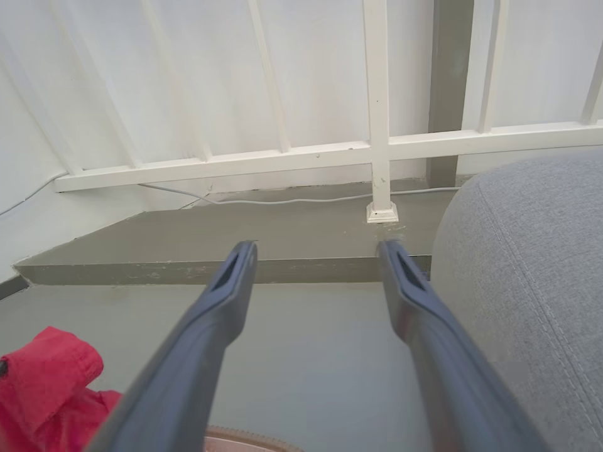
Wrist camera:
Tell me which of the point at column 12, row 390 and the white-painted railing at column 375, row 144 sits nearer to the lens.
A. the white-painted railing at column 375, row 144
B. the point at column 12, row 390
B
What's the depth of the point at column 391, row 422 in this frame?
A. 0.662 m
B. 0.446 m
B
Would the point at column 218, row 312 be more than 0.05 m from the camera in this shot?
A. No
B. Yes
B
